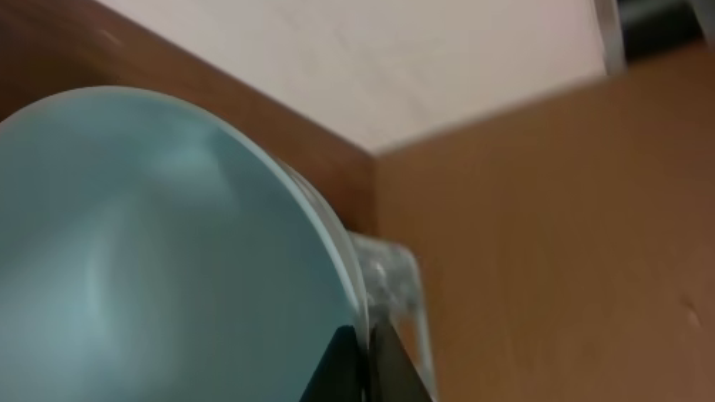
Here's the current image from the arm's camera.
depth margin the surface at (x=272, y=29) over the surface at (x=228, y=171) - 31.6 cm.
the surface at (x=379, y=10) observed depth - 43.5 cm.
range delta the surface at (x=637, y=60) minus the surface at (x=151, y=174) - 44.0 cm.
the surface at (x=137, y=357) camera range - 14.4 cm.
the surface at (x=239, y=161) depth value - 12.5 cm.
